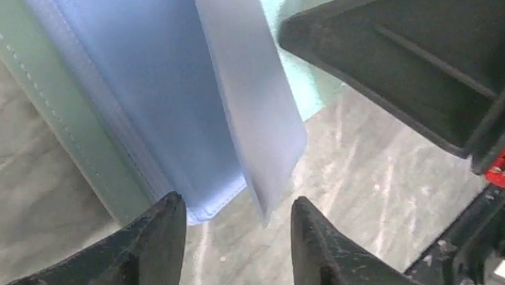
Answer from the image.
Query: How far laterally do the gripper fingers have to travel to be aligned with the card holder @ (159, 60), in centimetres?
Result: Left: 2 cm.
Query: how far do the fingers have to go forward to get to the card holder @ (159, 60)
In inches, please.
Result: About 1 in.
